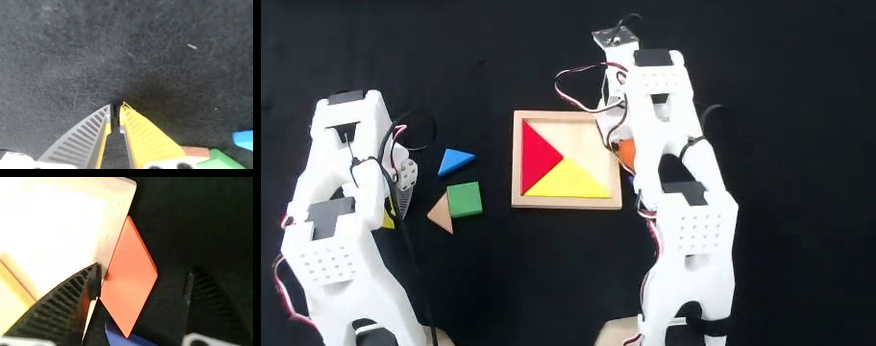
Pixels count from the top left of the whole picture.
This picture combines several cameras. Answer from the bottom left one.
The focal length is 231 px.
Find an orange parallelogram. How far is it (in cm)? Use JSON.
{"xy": [129, 273], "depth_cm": 12.4}
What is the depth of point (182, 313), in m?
0.136
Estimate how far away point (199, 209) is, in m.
0.107
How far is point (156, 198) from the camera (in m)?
0.105
